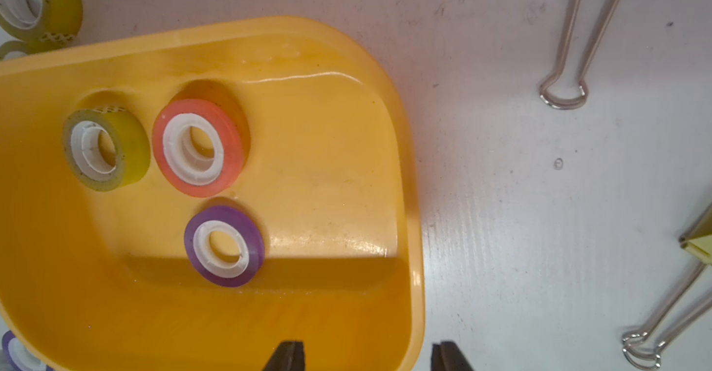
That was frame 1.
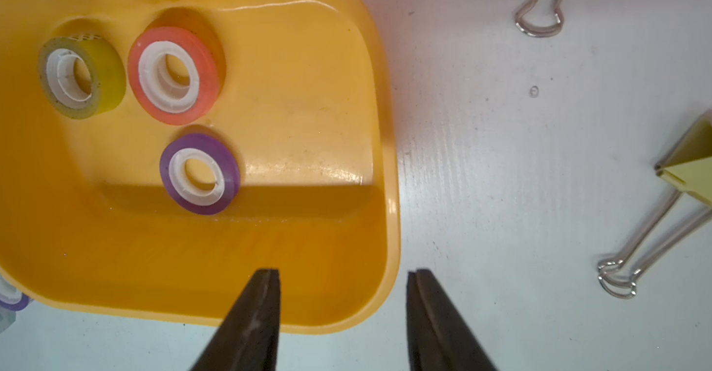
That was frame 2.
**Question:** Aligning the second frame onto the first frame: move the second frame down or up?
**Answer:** down

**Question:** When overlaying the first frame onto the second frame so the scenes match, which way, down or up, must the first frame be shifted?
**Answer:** up

